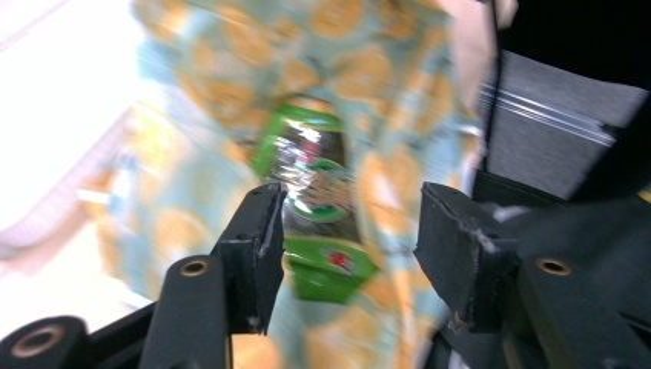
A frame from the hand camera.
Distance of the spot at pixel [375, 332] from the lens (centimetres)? Around 20.4 centimetres.
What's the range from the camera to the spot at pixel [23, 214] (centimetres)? I'd say 21.4 centimetres.
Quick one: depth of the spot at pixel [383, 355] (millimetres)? 198 millimetres from the camera.
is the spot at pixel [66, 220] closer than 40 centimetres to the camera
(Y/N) Y
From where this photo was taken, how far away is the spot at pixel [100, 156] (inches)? The spot at pixel [100, 156] sits about 9.7 inches away.
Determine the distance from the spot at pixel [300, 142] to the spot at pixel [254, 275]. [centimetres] Best guess: 19.4 centimetres.
